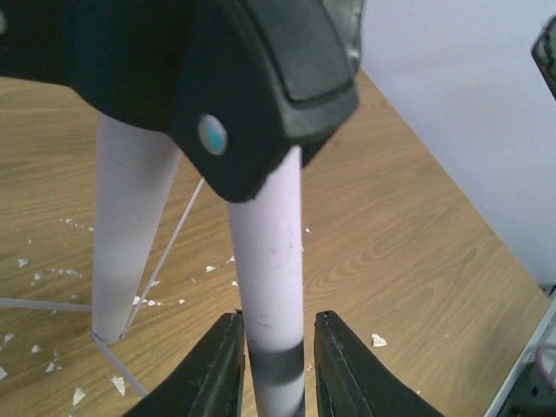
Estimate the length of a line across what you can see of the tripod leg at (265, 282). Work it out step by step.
Physical size ≈ 1.2 cm
Endpoints: (239, 283), (301, 282)
Size in the image = √((301 − 239)² + (283 − 282)²) = 62 px
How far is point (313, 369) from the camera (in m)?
0.063
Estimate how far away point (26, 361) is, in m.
0.216
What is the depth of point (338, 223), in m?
0.400
